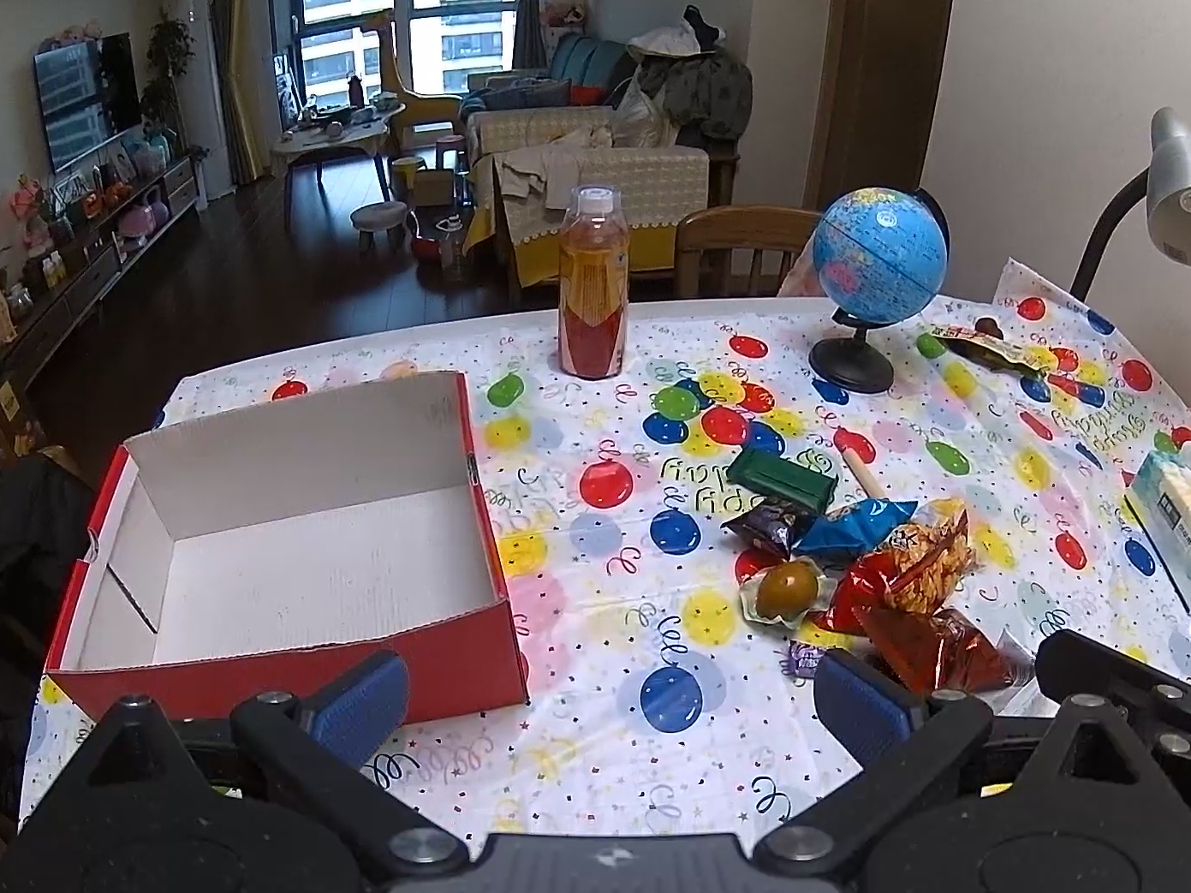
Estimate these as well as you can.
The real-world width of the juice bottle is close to 6.4 centimeters.
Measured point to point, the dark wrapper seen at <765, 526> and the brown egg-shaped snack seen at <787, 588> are 5.3 centimeters apart.
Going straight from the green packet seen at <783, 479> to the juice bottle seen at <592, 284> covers 24.2 centimeters.
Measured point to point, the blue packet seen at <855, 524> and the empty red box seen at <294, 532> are 42.8 centimeters apart.
